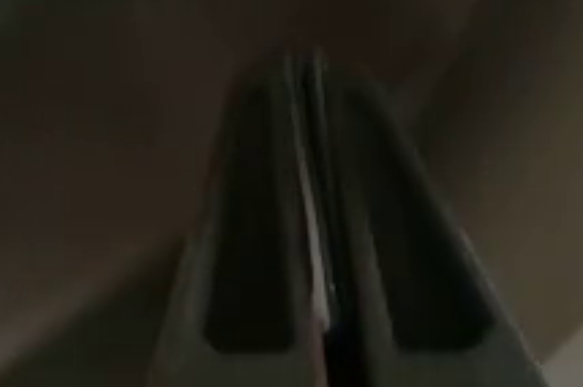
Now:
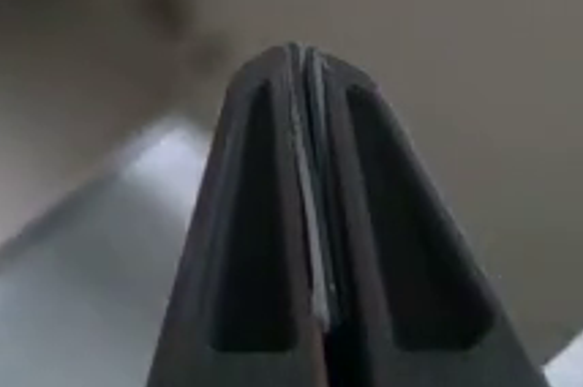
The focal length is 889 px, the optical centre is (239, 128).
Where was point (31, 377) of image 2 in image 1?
out of view
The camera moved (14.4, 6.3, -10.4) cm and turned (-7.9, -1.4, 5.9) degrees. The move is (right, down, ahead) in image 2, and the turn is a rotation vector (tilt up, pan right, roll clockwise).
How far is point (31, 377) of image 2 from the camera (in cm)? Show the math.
Same point in image 1: out of view, so can't triangulate
Depth by eye ≈ 81.9 cm
